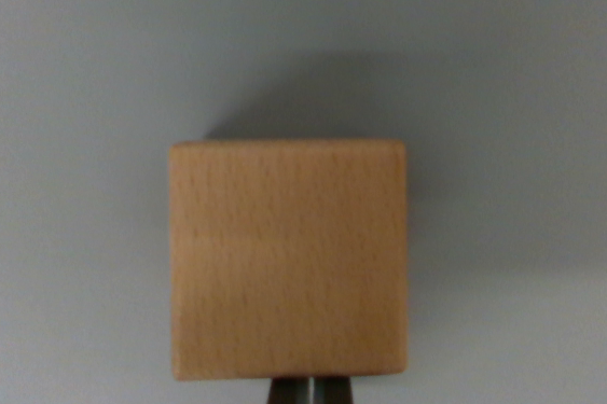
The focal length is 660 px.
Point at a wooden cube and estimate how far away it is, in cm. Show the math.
Pixel: (289, 252)
Edges: (286, 140), (290, 375)
Apparent size = sqrt((290 - 286)^2 + (375 - 140)^2) = 235 px
True size: about 4.3 cm
Distance from the camera = focal length * true size / apparent size = 660 * 4.3 / 235 = 12.1 cm
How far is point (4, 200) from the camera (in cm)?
16.1
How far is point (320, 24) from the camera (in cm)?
16.3
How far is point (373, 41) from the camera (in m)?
0.16
